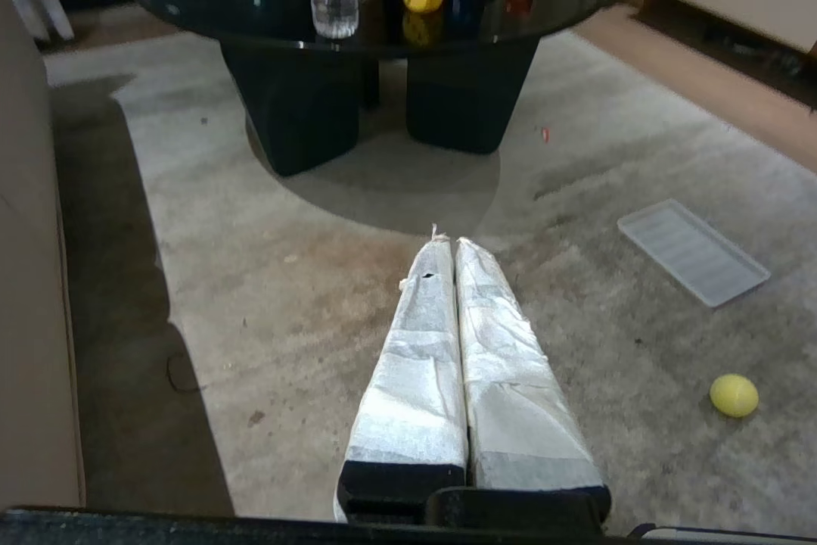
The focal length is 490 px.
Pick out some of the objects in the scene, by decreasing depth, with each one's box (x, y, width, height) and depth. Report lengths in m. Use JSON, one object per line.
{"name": "clear plastic tray", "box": [617, 199, 153, 108], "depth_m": 1.019}
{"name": "yellow object", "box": [710, 374, 50, 44], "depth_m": 0.766}

